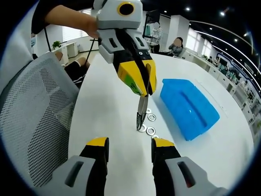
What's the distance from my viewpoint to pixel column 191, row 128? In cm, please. 13.4 centimetres, roughly.
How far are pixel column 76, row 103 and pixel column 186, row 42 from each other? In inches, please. Approximately 203.2 inches.
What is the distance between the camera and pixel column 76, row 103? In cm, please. Estimated at 19.3 centimetres.
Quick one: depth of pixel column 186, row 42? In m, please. It's 3.076 metres away.
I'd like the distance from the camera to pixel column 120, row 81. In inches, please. It's about 11.2 inches away.
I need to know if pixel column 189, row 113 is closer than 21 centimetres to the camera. Yes.
